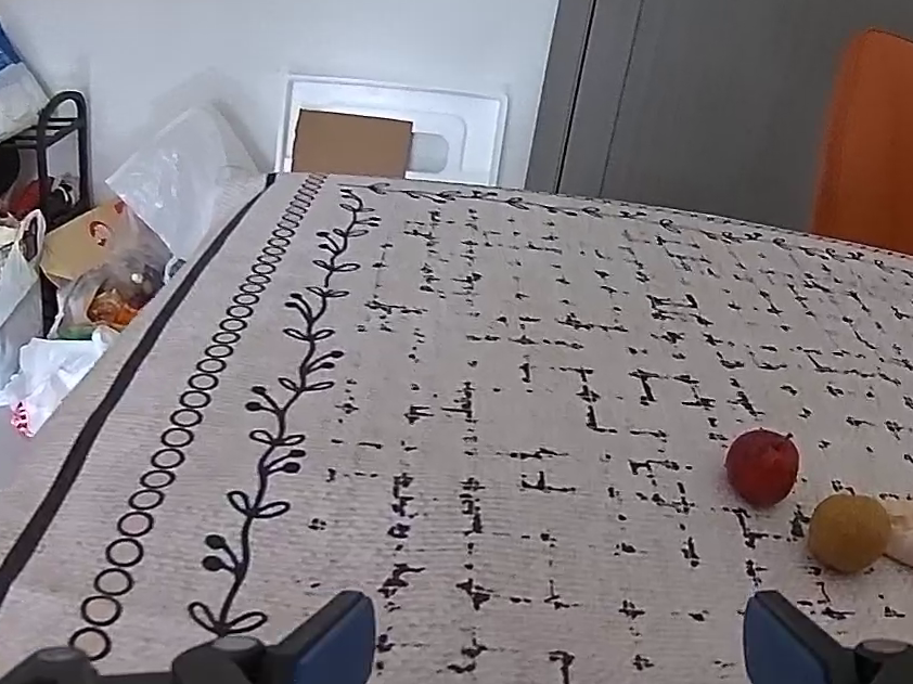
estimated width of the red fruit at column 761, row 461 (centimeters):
2.4
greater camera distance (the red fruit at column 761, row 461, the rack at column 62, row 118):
rack
